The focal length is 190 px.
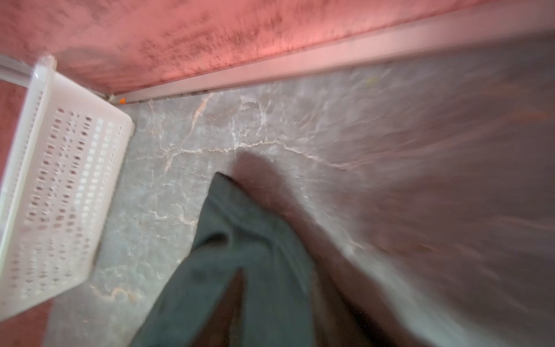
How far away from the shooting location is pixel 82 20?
0.20 m

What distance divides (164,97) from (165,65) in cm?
3.9

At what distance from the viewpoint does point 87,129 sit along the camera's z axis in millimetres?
282

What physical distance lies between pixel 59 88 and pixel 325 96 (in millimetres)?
328

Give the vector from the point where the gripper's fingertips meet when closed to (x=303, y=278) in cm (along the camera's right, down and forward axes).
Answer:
(2.1, 1.8, 3.6)

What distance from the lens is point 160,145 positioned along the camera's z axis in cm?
25.8

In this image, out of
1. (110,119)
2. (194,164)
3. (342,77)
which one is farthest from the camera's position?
(110,119)

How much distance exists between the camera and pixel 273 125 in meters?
0.16

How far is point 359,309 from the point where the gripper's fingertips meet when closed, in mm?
56

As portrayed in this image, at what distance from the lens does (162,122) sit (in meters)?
0.26

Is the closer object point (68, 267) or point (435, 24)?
point (435, 24)

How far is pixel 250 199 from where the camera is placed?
16.2 cm

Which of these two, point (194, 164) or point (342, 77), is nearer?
point (342, 77)

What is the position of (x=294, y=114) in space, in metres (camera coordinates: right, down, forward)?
(0.016, -0.039, 0.150)

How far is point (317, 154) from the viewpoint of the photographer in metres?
0.14

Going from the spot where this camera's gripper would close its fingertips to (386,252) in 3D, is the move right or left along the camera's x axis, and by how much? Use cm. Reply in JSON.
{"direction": "right", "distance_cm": 6.2}

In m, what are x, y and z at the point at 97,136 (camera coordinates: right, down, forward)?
(-0.268, -0.044, 0.295)

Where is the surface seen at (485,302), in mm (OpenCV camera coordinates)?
(91, 54, 83)

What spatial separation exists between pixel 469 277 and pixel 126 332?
34.1cm

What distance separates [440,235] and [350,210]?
4.2 cm

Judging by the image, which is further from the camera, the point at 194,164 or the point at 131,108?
the point at 131,108

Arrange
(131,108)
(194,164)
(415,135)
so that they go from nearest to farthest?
(415,135) < (194,164) < (131,108)

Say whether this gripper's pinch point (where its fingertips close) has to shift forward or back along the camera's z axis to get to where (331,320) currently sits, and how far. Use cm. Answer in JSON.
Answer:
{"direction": "back", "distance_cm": 3.1}

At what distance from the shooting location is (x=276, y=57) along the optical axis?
0.568 feet

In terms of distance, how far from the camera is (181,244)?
0.20m

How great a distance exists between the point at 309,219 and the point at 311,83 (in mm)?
93
